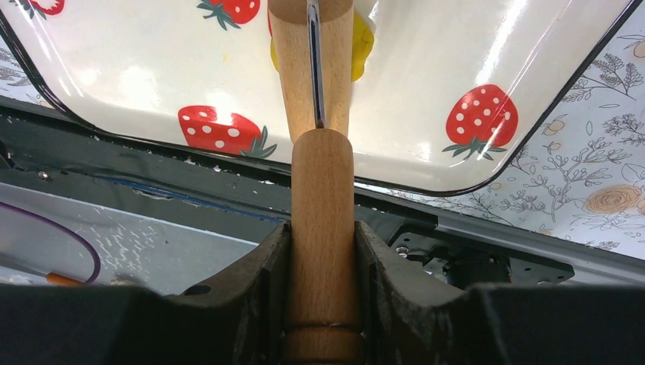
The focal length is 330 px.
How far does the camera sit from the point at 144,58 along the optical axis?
8.95 inches

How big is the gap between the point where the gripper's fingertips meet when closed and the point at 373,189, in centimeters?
16.5

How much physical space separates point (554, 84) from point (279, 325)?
21.4 centimetres

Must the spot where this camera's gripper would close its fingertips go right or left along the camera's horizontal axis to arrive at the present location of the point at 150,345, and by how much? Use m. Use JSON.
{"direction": "left", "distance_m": 0.020}

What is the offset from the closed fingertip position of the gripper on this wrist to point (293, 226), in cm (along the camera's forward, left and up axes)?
(-1.6, 1.2, 0.2)

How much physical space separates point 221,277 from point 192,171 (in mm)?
262

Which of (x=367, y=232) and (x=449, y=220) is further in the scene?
(x=449, y=220)

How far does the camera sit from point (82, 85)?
24.9 centimetres

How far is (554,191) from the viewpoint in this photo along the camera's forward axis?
0.28 meters

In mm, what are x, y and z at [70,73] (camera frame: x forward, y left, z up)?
(242, 190, 84)

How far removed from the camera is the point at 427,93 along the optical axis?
0.724 ft

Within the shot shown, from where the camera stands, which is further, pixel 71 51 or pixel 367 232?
pixel 71 51

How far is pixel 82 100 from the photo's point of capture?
0.26 meters

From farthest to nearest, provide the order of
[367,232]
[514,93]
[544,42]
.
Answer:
[514,93] → [544,42] → [367,232]

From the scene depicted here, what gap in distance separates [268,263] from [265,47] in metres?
0.16

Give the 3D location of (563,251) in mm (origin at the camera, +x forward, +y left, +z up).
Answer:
(336, -246, -67)

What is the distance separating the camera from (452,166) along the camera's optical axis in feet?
0.88

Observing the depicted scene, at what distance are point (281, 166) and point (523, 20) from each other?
0.660ft

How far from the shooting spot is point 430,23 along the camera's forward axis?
186 millimetres

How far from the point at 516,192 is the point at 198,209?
0.32 meters

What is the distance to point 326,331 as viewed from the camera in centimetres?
10.8

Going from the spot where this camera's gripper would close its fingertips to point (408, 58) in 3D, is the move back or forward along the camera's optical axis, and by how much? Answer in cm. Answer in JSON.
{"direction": "forward", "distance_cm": 5.4}

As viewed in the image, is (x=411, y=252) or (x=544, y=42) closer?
(x=544, y=42)

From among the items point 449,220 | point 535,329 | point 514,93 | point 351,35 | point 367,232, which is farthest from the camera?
point 449,220

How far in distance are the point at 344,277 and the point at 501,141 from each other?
18.4 centimetres

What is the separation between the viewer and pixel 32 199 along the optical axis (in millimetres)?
403

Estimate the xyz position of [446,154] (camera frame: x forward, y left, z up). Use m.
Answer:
(0.260, -0.095, 0.025)
